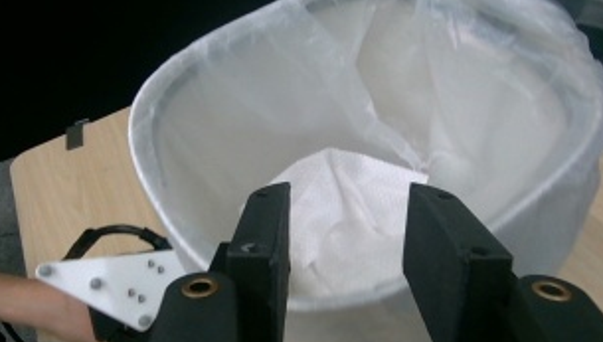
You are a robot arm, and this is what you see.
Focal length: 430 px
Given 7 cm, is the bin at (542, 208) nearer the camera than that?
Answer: no
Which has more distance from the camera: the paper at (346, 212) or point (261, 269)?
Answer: the paper at (346, 212)
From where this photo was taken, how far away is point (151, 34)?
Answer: 110.7 cm
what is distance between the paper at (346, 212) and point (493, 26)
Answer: 13.3 cm
